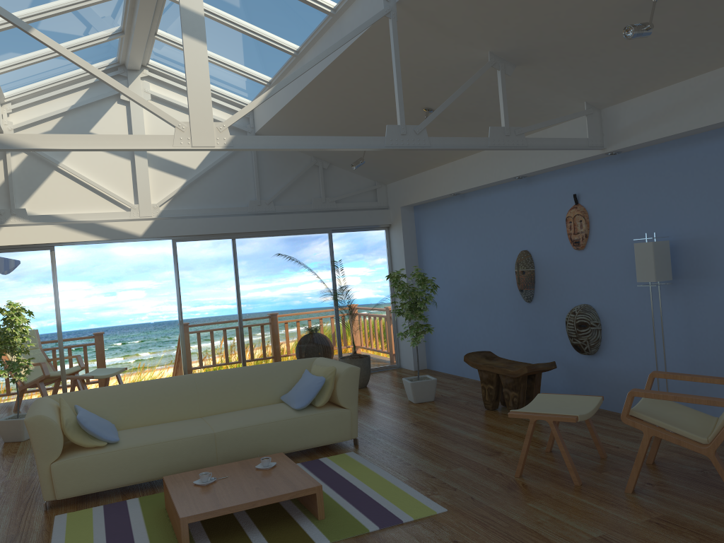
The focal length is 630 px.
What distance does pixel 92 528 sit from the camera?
378 cm

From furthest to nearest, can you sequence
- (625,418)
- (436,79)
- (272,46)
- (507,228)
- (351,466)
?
(507,228)
(272,46)
(436,79)
(351,466)
(625,418)

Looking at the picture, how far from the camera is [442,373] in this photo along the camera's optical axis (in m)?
8.01

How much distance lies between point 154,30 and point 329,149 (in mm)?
3412

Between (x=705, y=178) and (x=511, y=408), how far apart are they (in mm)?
2456

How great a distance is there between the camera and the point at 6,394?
684 cm

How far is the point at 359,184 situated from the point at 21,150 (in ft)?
18.1

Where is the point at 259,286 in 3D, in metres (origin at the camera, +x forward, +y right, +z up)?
(7.95, -1.30, -0.19)

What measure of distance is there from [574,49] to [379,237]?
4.66 metres

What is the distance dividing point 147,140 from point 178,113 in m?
4.26

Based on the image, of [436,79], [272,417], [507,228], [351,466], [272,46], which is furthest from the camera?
[507,228]

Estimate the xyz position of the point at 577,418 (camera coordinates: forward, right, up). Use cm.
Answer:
(385, 132, -90)

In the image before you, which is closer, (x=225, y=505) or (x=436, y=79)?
(x=225, y=505)

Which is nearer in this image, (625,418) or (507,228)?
(625,418)

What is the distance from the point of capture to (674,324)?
4.83 metres

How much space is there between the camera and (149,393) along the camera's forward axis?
5079 mm

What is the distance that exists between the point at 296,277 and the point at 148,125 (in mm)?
2581

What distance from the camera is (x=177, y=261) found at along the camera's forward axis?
24.7ft

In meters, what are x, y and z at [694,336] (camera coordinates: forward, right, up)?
(4.68, 2.48, -0.48)

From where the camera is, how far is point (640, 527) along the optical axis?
3.21 meters

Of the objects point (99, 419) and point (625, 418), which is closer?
point (625, 418)

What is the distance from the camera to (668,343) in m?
4.90

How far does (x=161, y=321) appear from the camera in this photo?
1375 cm
